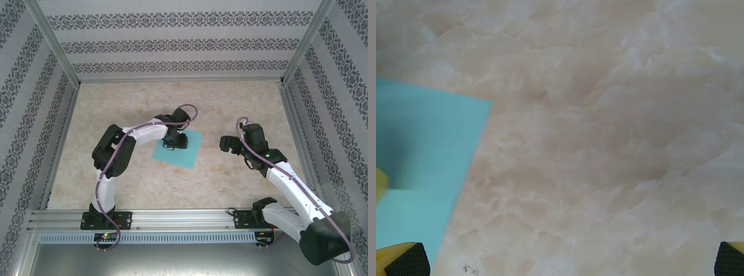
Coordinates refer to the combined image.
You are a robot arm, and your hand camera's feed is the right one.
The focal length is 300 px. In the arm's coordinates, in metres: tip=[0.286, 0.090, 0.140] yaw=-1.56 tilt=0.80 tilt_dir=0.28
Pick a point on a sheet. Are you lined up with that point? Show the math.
Sheet: pixel (419, 141)
Where the gripper would land if lowered straight down: (618, 248)
Error right in the picture: about -0.182 m
Error up in the picture: about 0.095 m
Picture right, in the arm's axes = (cos(yaw), sin(yaw)) = (cos(-1.56), sin(-1.56)) = (0.011, -1.000)
Picture up, in the arm's axes = (-sin(yaw), cos(yaw)) = (1.000, 0.011)
Move = error right * picture right + error up * picture up = -0.182 * (0.011, -1.000) + 0.095 * (1.000, 0.011) = (0.093, 0.183) m
New position = tip + move = (0.286, 0.090) + (0.093, 0.183) = (0.379, 0.273) m
Distance to move = sqrt(0.093^2 + 0.183^2) = 0.205 m
Lined up (within 0.02 m)? 0.205 >= 0.02, so no
